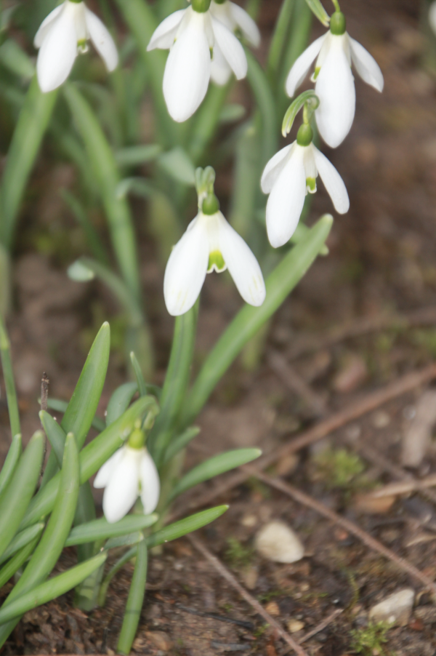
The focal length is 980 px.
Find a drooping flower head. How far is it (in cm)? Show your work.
Location: (210, 257)
Edge pixels: (184, 313), (211, 170)
Apparent size = √((211 - 184)² + (313 - 170)²) = 146 px
True size ≈ 2.9 cm
Depth = focal length × true size / apparent size = 980 × 2.9 / 146 = 19.5 cm
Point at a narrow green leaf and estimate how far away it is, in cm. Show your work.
Location: (256, 316)
Edge pixels: (182, 422), (330, 216)
Apparent size = √((330 - 182)² + (422 - 216)²) = 254 px
True size ≈ 6.1 cm
Depth = focal length × true size / apparent size = 980 × 6.1 / 254 = 23.5 cm
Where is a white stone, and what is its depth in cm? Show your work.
Location: (279, 543)
Edge pixels: (258, 532), (303, 556)
Apparent size = √((303 - 258)² + (556 - 532)²) = 51 px
True size ≈ 1.3 cm
Depth = focal length × true size / apparent size = 980 × 1.3 / 51 = 25.0 cm
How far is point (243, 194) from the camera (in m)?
0.29
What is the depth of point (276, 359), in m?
0.31
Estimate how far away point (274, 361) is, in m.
0.31
